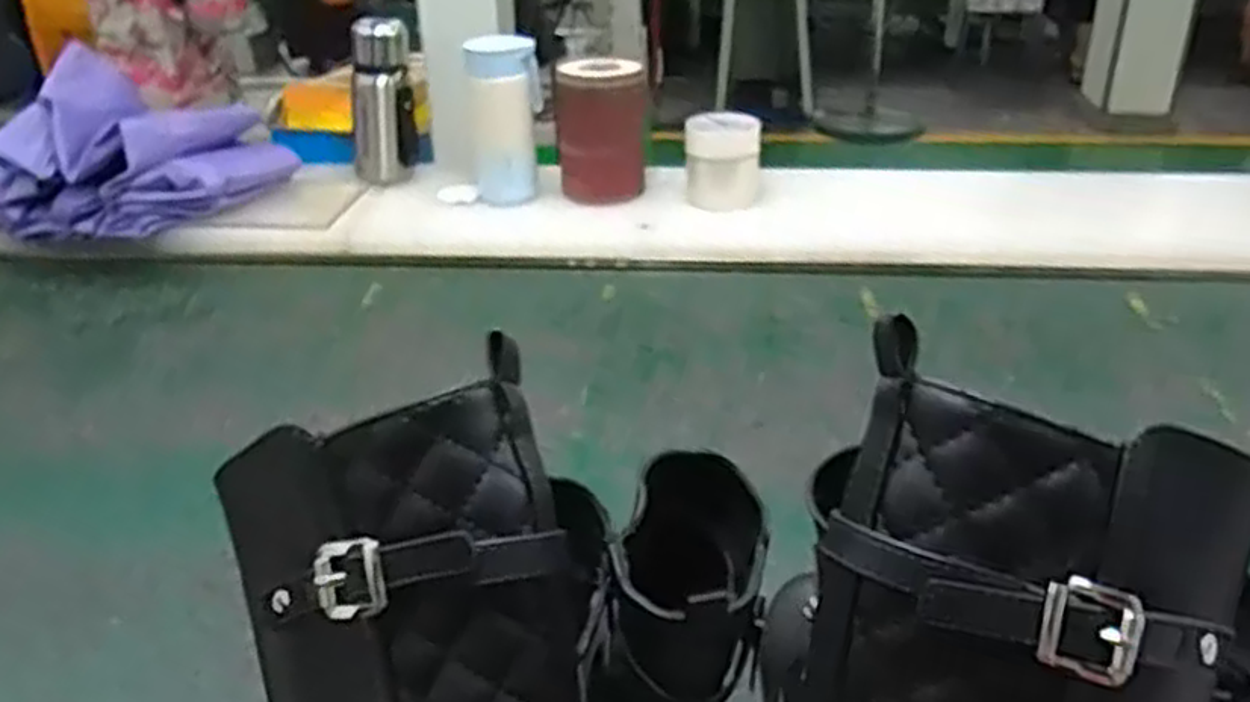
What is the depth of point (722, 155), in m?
1.13
